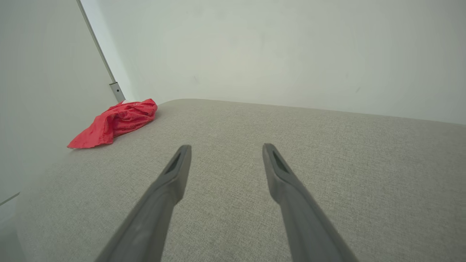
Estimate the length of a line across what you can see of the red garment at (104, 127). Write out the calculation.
Actual size: about 23.1 cm
Opposite edges: (69, 147), (154, 101)
Apparent size = sqrt((154 - 69)^2 + (147 - 101)^2) = 97 px
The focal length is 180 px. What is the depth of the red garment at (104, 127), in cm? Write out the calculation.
Depth = focal length * actual size / apparent size = 180 * 23.1 / 97 = 42.9 cm
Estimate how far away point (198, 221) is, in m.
0.195
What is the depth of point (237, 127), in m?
0.344
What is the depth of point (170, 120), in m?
0.439
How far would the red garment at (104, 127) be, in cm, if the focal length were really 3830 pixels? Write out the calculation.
Depth = focal length * actual size / apparent size = 3830 * 23.1 / 97 = 912.1 cm
